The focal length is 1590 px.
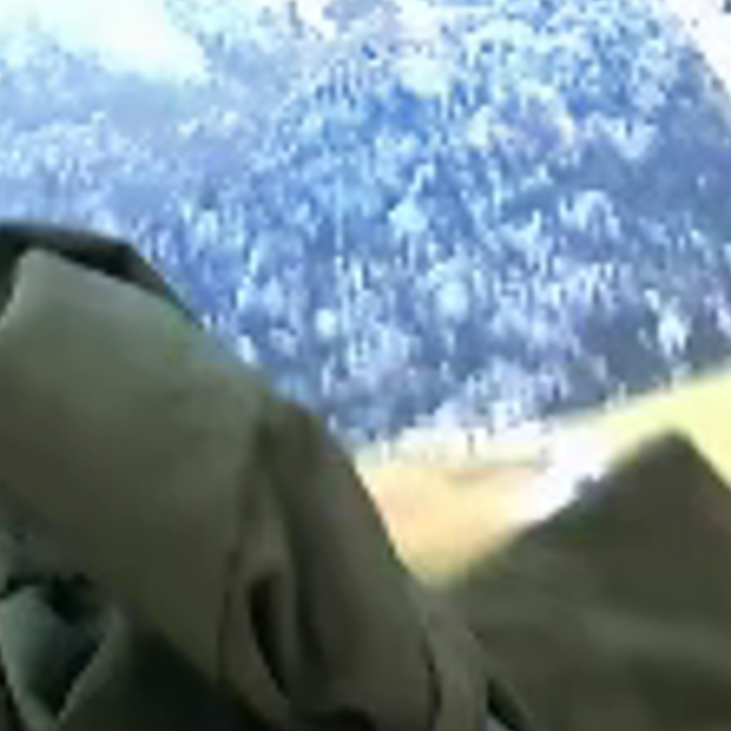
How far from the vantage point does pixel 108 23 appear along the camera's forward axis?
58.7cm

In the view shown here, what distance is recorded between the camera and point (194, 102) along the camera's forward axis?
0.574m

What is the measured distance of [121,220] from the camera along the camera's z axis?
0.547 metres

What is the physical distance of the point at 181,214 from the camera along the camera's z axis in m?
0.550
